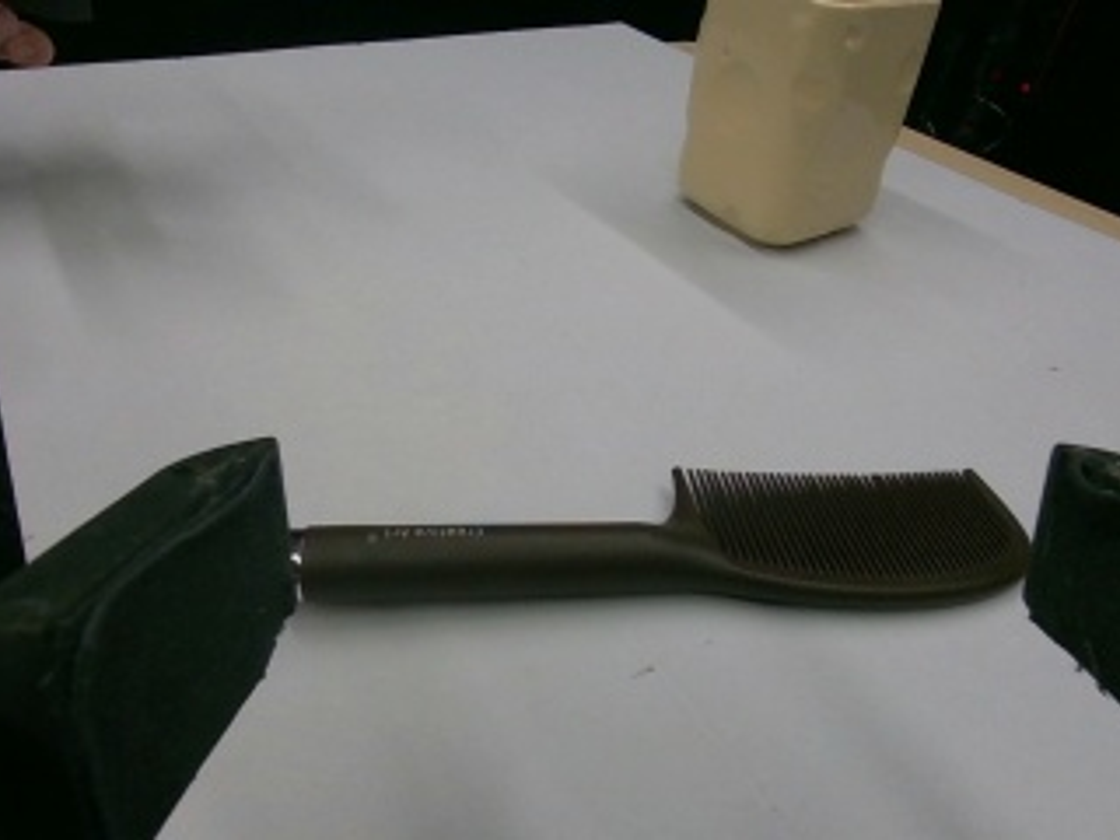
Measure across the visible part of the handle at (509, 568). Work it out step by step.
True size ≈ 1.8 cm
Opposite edges: (509, 526), (509, 596)
Apparent size = 596 - 526 = 70 px
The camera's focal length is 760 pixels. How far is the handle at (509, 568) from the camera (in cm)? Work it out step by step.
Distance = focal length × true size / apparent size = 760 × 1.8 / 70 = 19.5 cm
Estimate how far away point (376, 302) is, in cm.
30.8
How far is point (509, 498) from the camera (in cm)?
23.2
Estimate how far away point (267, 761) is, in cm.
16.7
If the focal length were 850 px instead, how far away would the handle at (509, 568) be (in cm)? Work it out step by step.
Distance = focal length × true size / apparent size = 850 × 1.8 / 70 = 21.9 cm
